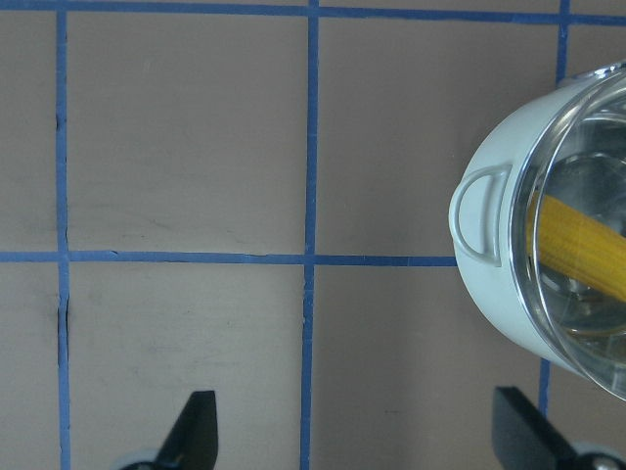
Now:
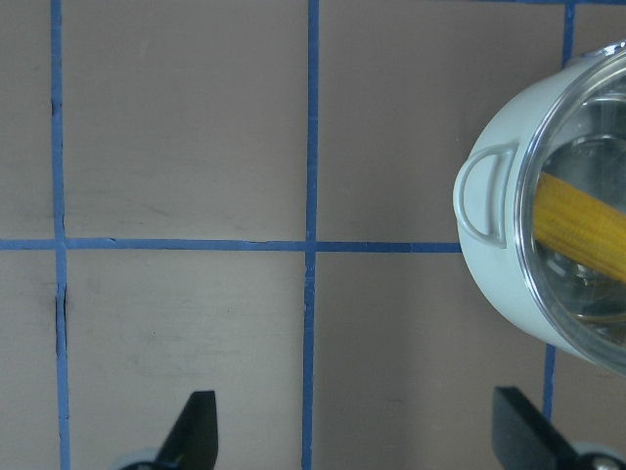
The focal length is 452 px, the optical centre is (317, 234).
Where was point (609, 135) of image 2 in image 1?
[602, 153]
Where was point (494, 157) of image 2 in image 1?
[488, 178]
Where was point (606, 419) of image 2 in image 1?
[600, 431]
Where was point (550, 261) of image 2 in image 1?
[543, 276]
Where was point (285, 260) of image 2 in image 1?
[284, 274]
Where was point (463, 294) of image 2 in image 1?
[458, 307]
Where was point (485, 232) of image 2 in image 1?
[480, 251]
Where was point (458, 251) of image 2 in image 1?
[454, 265]
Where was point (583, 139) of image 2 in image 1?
[575, 157]
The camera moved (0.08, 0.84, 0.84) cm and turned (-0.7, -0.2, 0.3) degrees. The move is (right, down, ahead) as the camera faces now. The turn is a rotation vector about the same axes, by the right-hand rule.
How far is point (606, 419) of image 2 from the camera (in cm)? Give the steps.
Match in image 1: (600, 431)
Lens distortion: small
Corrected for the turn = (600, 431) rotated by (0.7, 0.2, -0.3) degrees = (602, 423)
Parallax in x = 602 - 606 = -4 px, too small to triangulate
Depth by eye ~ 45.0 cm
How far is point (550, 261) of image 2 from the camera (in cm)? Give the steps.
Match in image 1: (543, 276)
Lens distortion: small
Corrected for the turn = (543, 276) rotated by (0.7, 0.2, -0.3) degrees = (545, 269)
Parallax in y = 269 - 261 = 8 px, too small to triangulate
Depth by eye ~ 39.8 cm
